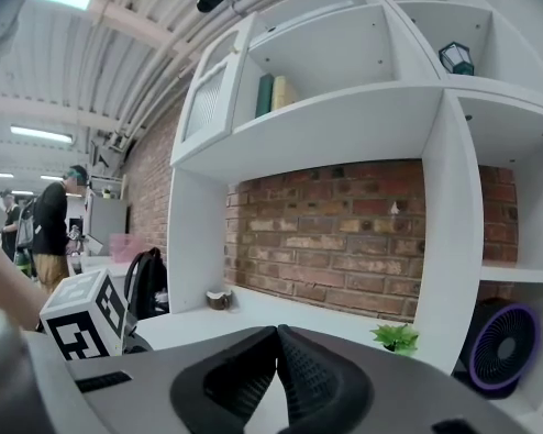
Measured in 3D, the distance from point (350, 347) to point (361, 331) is 0.428 m.
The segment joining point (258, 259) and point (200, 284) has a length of 0.261 m.
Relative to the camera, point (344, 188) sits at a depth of 0.533 m.
